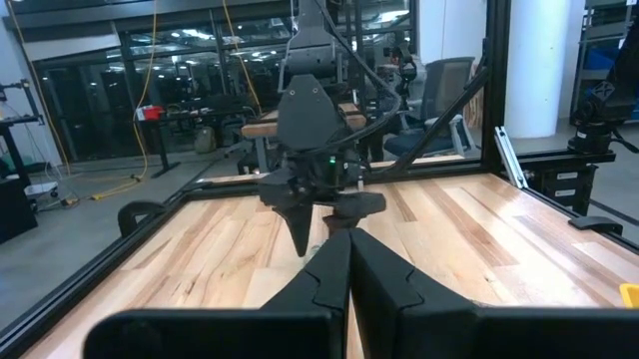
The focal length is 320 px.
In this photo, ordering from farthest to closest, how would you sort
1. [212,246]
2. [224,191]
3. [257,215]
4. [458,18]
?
[458,18] > [224,191] > [257,215] > [212,246]

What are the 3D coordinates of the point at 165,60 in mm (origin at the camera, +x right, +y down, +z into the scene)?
(-1849, -1446, 3792)

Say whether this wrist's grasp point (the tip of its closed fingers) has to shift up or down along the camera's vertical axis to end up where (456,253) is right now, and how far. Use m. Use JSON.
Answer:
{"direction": "down", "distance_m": 0.083}

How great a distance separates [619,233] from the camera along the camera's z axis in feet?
1.514

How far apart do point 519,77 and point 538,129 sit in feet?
1.926

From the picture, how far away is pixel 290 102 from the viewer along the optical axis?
1.092 ft

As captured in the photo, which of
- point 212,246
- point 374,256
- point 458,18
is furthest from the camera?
point 458,18

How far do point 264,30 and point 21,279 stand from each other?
3.126 metres

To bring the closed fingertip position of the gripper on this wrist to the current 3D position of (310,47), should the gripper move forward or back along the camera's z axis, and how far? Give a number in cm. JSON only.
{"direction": "forward", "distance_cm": 29.4}

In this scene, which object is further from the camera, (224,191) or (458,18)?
(458,18)

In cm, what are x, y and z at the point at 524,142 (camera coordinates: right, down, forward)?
(209.4, -41.8, 331.0)

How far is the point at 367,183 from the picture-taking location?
2.534 ft

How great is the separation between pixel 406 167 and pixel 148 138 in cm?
390.6

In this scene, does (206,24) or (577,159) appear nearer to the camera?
(577,159)

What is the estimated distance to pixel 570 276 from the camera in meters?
0.388

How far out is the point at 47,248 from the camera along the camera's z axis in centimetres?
245.6

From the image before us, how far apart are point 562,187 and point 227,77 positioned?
3688 mm

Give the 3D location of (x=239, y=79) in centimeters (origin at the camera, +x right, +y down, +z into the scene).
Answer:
(-97.5, -122.0, 380.6)

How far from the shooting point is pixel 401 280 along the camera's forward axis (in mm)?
69

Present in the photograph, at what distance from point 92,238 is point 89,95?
2306mm

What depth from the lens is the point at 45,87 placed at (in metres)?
3.897

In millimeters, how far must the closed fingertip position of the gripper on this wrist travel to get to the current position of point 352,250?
22

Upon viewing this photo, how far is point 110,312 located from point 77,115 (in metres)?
4.650

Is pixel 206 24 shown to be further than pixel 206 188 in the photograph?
Yes

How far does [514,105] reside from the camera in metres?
3.331

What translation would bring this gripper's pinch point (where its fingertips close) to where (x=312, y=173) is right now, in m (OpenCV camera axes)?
(-0.021, -0.030, 0.256)

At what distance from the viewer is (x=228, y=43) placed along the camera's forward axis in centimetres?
372.2
